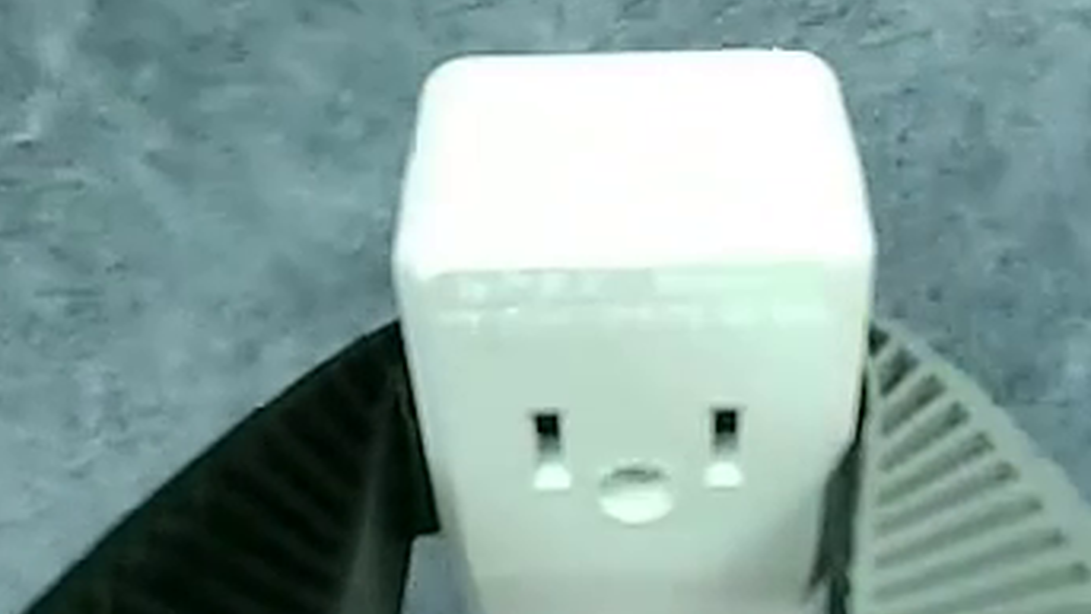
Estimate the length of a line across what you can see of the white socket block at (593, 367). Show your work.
Physical size ≈ 3.4 cm
Edges: (411, 367), (860, 367)
Size in the image = 860 − 411 = 449 px
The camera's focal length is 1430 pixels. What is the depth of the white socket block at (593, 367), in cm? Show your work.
Distance = focal length × physical size / size in the image = 1430 × 3.4 / 449 = 10.8 cm
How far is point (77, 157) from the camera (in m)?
0.14
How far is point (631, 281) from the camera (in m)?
0.10
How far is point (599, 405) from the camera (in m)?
0.11
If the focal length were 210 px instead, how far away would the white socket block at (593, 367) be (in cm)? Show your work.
Distance = focal length × physical size / size in the image = 210 × 3.4 / 449 = 1.6 cm
